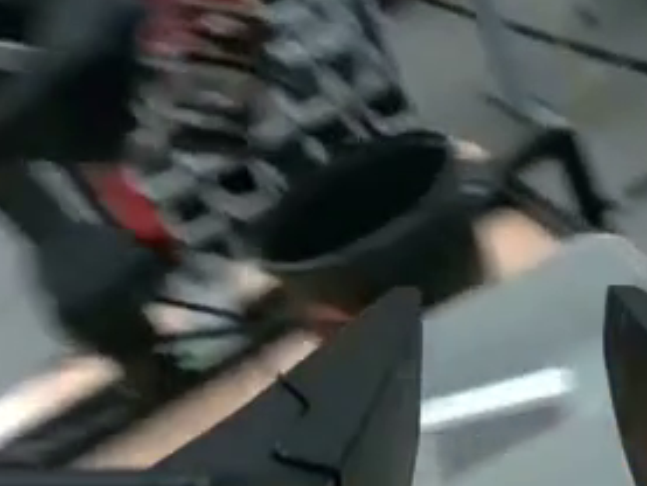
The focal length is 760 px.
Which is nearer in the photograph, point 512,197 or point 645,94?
point 512,197

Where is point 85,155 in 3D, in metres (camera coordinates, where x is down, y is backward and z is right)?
(-0.028, -0.252, -0.075)

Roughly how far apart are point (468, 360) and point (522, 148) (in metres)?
0.265

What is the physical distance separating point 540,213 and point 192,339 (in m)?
0.341

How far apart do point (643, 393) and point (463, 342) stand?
1.378 feet

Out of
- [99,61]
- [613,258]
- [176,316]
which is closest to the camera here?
[99,61]

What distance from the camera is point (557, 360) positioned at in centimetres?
51.5

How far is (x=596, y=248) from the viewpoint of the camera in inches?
18.71

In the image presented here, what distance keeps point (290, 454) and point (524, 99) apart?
9.069 feet

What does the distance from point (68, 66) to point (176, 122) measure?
0.055 meters

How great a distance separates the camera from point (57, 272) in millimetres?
630

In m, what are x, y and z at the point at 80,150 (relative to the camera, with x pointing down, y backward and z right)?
(-0.030, -0.251, -0.076)

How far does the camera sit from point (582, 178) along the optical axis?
70.5cm

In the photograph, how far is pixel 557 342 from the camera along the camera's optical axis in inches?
20.03

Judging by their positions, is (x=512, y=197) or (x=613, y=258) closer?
(x=613, y=258)

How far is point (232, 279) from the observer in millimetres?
825

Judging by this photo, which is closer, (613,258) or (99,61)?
(99,61)

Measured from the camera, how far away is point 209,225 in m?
2.416

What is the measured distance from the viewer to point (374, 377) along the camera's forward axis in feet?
0.248

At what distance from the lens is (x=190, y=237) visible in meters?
2.435

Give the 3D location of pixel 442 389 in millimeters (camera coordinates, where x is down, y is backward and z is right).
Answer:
(99, -513, 82)

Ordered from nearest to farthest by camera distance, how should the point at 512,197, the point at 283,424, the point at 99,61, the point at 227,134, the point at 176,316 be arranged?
the point at 283,424
the point at 99,61
the point at 227,134
the point at 512,197
the point at 176,316

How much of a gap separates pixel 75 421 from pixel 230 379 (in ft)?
0.466
